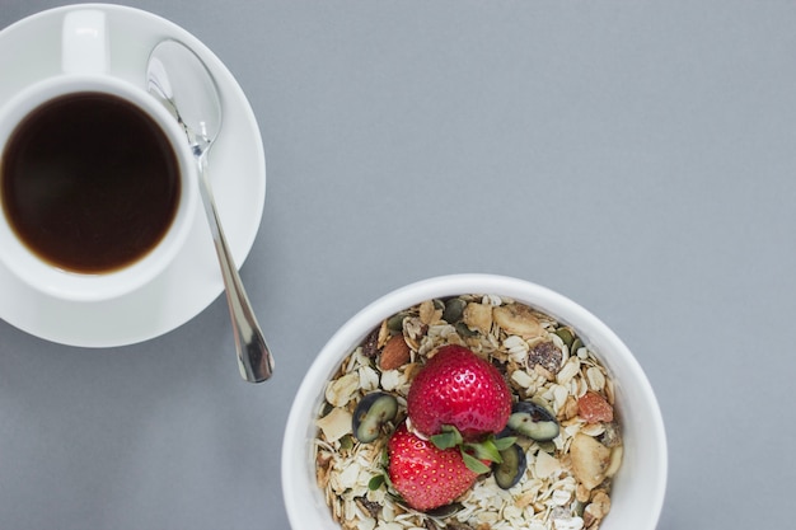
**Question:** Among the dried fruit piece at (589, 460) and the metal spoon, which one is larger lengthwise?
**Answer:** metal spoon

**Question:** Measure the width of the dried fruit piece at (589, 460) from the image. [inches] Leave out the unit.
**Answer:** 0.6

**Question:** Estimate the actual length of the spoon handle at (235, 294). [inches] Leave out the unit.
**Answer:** 3.5

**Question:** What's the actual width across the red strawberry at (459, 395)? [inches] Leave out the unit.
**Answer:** 1.5

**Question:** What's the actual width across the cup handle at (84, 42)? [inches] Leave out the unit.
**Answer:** 0.7

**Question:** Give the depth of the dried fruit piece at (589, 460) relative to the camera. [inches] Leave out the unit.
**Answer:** 24.0

